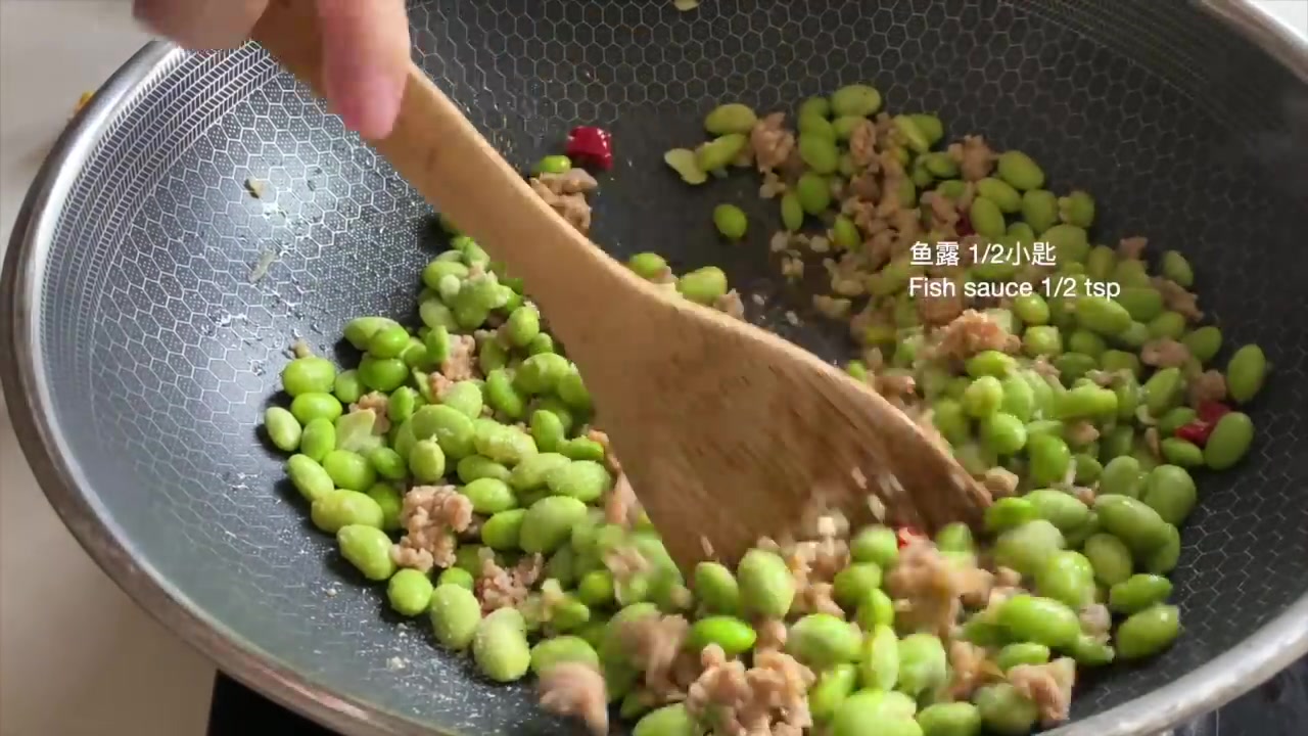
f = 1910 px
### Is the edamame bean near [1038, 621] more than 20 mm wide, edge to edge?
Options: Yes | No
No

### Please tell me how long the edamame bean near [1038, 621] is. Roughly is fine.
15 mm

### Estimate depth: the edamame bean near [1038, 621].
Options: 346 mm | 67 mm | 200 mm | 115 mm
346 mm

